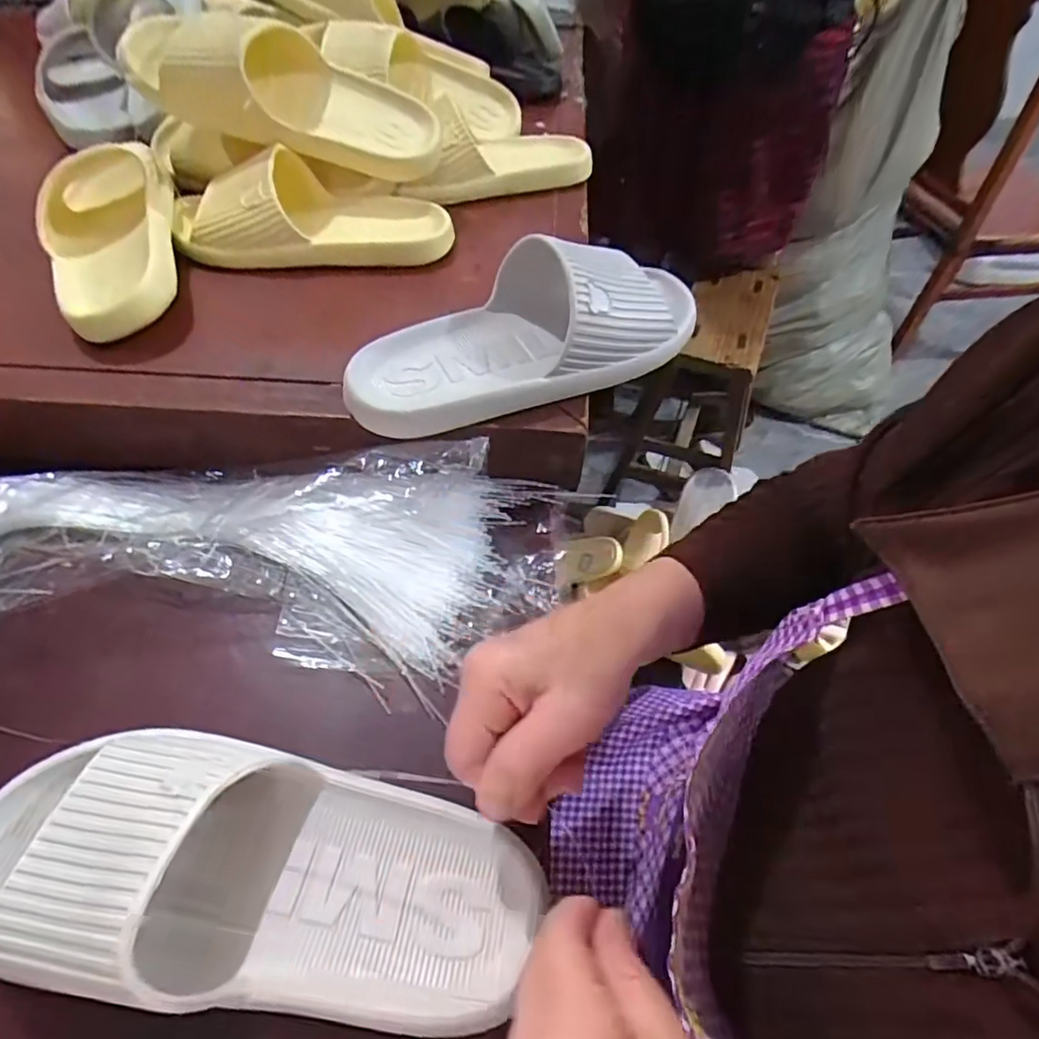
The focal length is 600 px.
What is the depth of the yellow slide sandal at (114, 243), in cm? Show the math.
Edges: (105, 144), (105, 343)
True size ≈ 16.5 cm
Size in the image = 343 - 144 = 199 px
Depth = focal length * true size / size in the image = 600 * 16.5 / 199 = 49.7 cm
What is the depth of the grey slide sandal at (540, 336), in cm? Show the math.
Edges: (343, 385), (689, 289)
True size ≈ 25.0 cm
Size in the image = sqrt((689 - 343)^2 + (385 - 289)^2) = 359 px
Depth = focal length * true size / size in the image = 600 * 25.0 / 359 = 41.8 cm
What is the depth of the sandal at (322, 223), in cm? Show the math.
Edges: (173, 214), (449, 214)
True size ≈ 23.8 cm
Size in the image = 449 - 173 = 276 px
Depth = focal length * true size / size in the image = 600 * 23.8 / 276 = 51.7 cm
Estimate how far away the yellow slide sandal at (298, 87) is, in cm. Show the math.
Edges: (118, 43), (441, 134)
True size ≈ 29.5 cm
Size in the image = sqrt((441 - 118)^2 + (134 - 43)^2) = 336 px
Depth = focal length * true size / size in the image = 600 * 29.5 / 336 = 52.7 cm
